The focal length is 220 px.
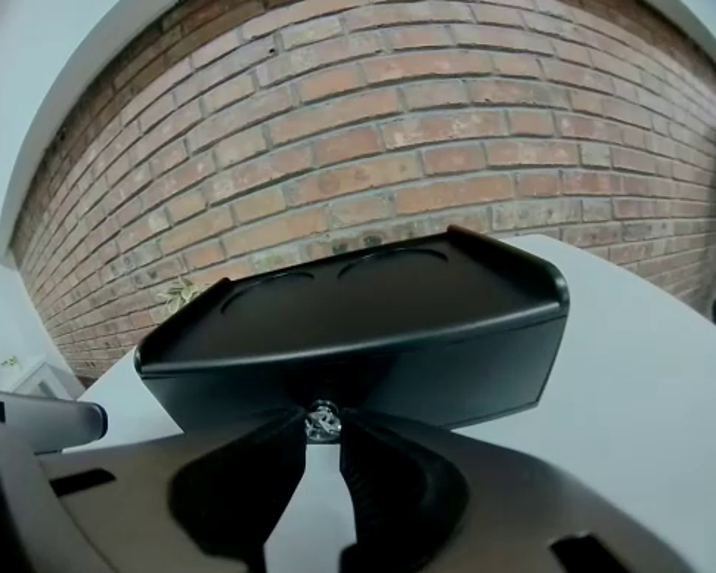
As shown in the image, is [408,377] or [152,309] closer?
[408,377]

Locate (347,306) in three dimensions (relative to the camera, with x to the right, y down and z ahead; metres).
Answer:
(-0.006, 0.011, 0.123)

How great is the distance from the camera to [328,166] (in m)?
0.364

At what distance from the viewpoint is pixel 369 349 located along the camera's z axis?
0.091 m

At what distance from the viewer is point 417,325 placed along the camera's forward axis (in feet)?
0.310

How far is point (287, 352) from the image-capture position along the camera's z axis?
10.3cm

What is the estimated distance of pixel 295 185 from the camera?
37.6cm

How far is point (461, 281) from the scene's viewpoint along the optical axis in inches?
5.21

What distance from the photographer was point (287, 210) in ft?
1.288

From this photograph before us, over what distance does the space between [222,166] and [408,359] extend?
468 millimetres

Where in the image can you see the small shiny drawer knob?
(325, 420)

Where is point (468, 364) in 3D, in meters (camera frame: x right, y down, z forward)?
(0.051, 0.034, 0.094)

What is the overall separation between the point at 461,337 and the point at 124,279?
2.646 feet

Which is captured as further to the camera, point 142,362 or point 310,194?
point 310,194

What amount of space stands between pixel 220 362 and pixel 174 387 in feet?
0.150

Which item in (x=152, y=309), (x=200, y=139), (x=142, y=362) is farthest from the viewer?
(x=152, y=309)

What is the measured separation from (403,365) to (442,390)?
1.09 inches

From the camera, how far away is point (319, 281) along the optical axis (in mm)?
154
